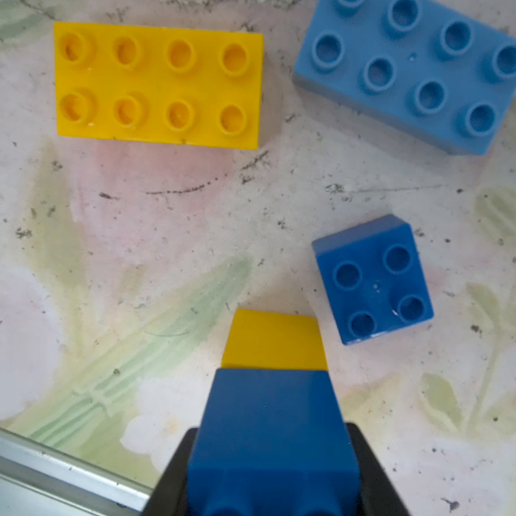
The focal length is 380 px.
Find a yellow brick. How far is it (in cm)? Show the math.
Location: (274, 342)
Opposite edges: (228, 338), (322, 341)
Size in the image = √((322 - 228)² + (341 - 338)²) = 94 px
Physical size ≈ 3.1 cm
Distance = focal length · physical size / size in the image = 380 · 3.1 / 94 = 12.5 cm
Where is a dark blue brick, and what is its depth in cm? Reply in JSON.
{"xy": [272, 422], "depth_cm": 8.2}
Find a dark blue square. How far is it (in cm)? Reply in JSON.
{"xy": [375, 280], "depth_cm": 12.4}
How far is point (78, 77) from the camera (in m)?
0.116
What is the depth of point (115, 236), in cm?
14.5
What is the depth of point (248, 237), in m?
0.143
